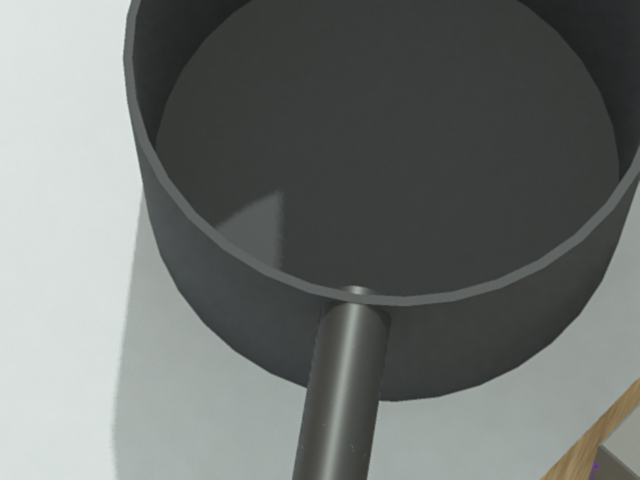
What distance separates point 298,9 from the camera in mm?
1037

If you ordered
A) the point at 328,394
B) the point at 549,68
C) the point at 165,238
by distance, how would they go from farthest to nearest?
the point at 549,68, the point at 165,238, the point at 328,394

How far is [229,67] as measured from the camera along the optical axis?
3.372 feet

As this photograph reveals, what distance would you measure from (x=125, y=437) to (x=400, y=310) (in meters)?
0.127

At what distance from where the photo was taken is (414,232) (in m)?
1.005

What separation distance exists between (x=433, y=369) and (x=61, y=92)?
17.1cm

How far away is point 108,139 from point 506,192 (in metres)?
0.138

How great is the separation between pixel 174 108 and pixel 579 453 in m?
0.183

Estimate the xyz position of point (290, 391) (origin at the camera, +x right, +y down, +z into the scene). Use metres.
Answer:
(-0.010, 0.050, 0.987)

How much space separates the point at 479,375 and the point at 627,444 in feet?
0.218

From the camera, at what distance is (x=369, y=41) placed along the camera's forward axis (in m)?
1.032

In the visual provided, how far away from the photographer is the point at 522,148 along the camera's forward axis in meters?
1.017

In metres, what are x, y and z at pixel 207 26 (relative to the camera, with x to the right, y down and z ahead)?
(-0.039, -0.074, 1.026)

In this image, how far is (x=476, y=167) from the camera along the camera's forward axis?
1.014 m

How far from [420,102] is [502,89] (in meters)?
0.029

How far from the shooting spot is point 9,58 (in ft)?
3.389

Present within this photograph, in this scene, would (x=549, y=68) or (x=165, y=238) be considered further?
(x=549, y=68)

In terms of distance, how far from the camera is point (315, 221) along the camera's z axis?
1006 mm

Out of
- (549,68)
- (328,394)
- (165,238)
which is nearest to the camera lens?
(328,394)

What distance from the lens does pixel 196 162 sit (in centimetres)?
101.4

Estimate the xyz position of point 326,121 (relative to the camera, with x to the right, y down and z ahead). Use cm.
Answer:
(0.2, -4.1, 102.0)
